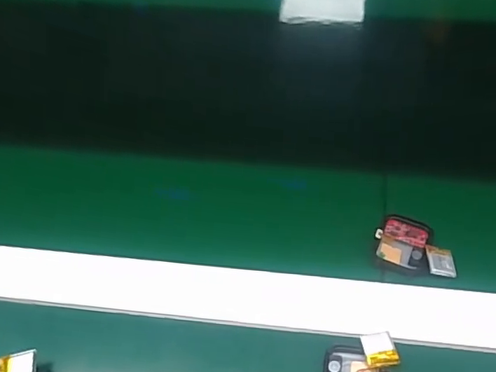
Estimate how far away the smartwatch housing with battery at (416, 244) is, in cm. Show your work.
Endpoints: (374, 235), (453, 259)
Actual span: about 5.9 cm
Span in pixels = sqrt((453 - 374)^2 + (259 - 235)^2) = 83 px
Focal length: about 500 px
Distance = focal length * actual span / span in pixels = 500 * 5.9 / 83 = 35.5 cm
